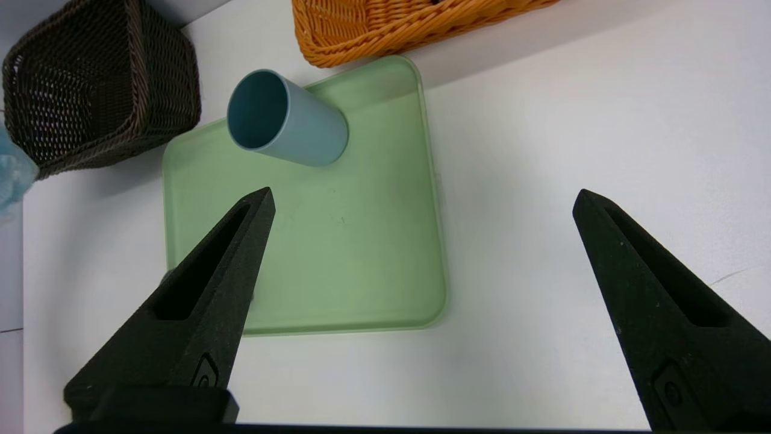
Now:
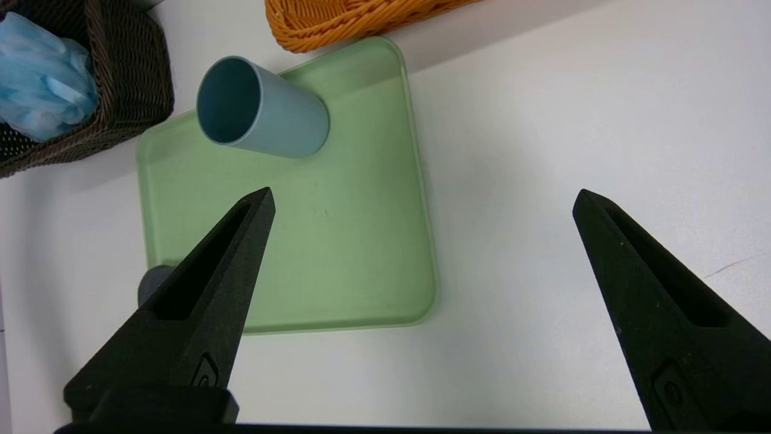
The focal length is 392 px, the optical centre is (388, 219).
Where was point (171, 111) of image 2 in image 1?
[197, 121]
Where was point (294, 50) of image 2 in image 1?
[320, 65]
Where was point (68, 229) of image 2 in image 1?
[93, 232]
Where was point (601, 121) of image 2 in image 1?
[606, 137]
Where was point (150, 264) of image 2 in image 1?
[169, 266]
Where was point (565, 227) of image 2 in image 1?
[569, 233]
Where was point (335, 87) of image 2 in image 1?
[354, 101]
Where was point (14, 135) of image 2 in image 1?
[50, 141]
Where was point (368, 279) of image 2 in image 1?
[381, 283]
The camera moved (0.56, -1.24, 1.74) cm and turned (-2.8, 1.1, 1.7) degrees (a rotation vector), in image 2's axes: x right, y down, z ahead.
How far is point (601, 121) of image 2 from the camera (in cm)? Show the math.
Same point in image 1: (606, 137)
Lens distortion: small
Without the rotation = (606, 137) rotated by (2.8, -1.1, -1.7) degrees = (596, 111)
Shift in y = 111 − 121 = -10 px
Pixels from centre = 111 − 219 = -108 px
Depth = (focal length × move down − pixels from centre × move ahead) ÷ shift = (392 × (-1.24) − (-108) × 1.74) ÷ (-10) = (-486.08 − (-187.92)) ÷ (-10) = -298.16 ÷ (-10) = 29.8 cm
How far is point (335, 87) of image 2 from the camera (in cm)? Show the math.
Same point in image 1: (354, 101)
Lens distortion: small
Without the rotation = (354, 101) rotated by (2.8, -1.1, -1.7) degrees = (342, 81)
Shift in x = 342 − 335 = 7 px, too small to triangulate
Depth by eye ≈ 39.3 cm
